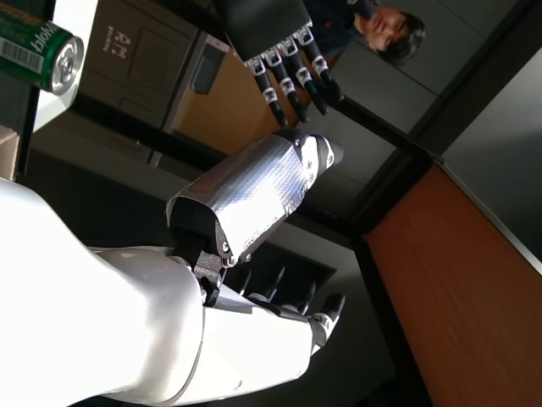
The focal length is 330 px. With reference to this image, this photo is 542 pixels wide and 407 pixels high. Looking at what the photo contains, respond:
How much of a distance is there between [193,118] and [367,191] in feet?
5.08

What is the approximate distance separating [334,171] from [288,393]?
195.4 cm

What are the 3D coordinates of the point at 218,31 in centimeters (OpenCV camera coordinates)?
(-10.7, -33.8, 64.3)

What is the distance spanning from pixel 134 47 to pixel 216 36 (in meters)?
1.39

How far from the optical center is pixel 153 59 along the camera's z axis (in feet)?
5.97

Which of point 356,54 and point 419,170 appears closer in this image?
point 419,170

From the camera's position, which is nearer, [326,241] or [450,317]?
[450,317]

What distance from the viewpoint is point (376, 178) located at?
2704 mm

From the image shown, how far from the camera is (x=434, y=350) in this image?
0.60 metres

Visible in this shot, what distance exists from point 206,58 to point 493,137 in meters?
1.80

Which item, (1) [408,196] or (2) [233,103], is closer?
(1) [408,196]

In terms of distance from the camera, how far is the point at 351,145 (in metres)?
2.53

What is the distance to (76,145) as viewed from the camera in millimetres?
2233

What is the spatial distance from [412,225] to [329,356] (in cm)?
227.5

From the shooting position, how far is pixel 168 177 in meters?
2.38

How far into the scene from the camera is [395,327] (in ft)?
2.32

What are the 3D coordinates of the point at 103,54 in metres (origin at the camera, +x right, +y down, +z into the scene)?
(-0.920, -0.816, 1.785)

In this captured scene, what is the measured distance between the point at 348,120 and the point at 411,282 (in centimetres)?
186.7

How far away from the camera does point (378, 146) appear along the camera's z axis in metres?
2.52

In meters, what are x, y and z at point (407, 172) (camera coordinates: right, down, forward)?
(0.333, -0.082, 0.826)

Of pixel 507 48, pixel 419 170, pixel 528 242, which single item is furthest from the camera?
pixel 528 242

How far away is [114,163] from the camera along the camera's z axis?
2306 millimetres

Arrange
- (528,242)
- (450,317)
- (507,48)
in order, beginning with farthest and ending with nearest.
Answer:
(528,242), (507,48), (450,317)
